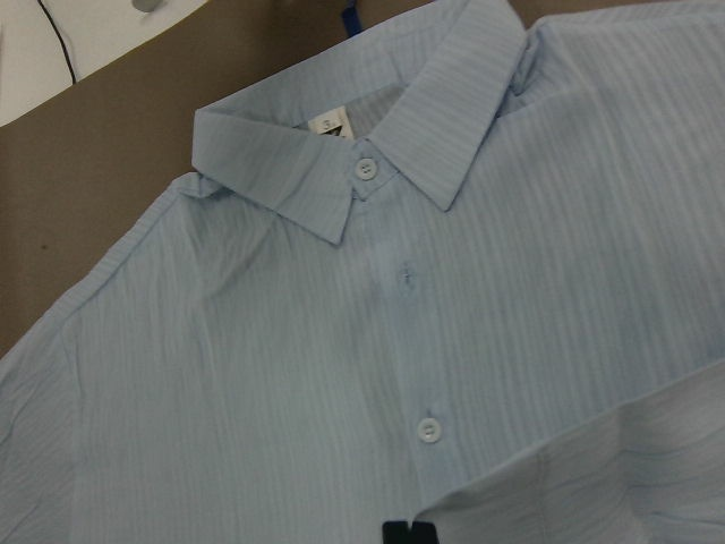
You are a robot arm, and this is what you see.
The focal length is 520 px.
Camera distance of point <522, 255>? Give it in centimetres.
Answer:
The depth is 26.7cm.
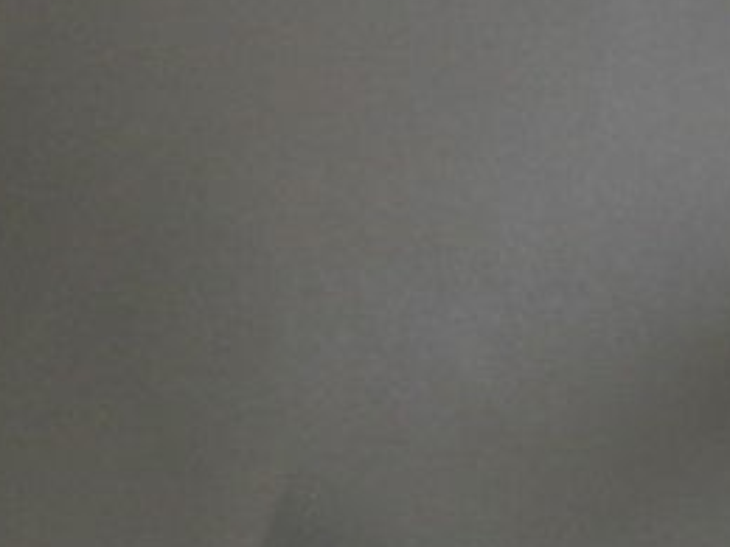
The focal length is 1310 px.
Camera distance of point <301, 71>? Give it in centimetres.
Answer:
The depth is 30.5cm.
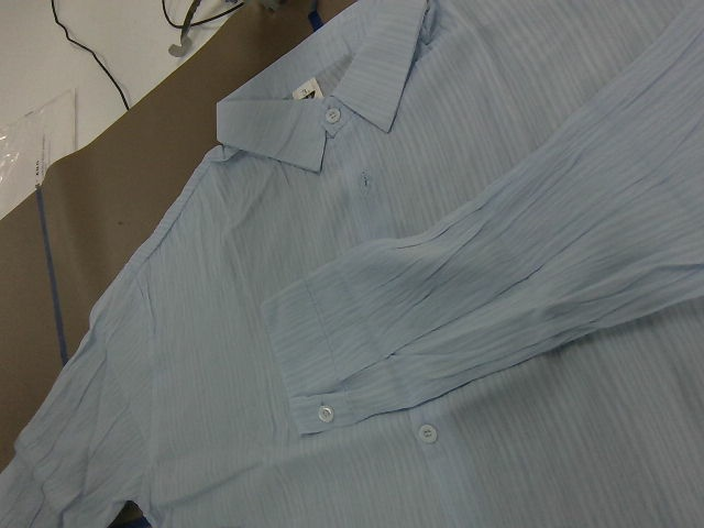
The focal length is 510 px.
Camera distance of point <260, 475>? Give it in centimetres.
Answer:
The depth is 40.0cm.
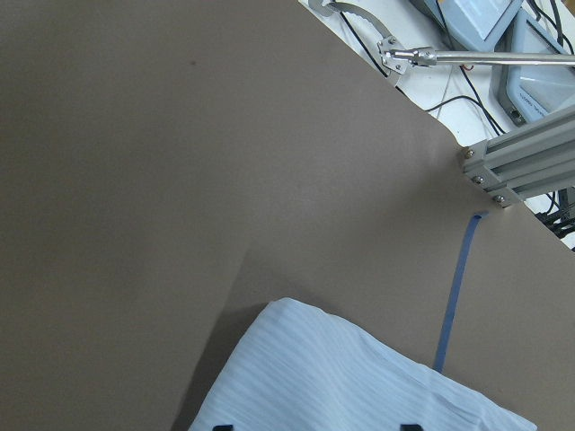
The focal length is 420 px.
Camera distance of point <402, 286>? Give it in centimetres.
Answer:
The depth is 32.9cm.
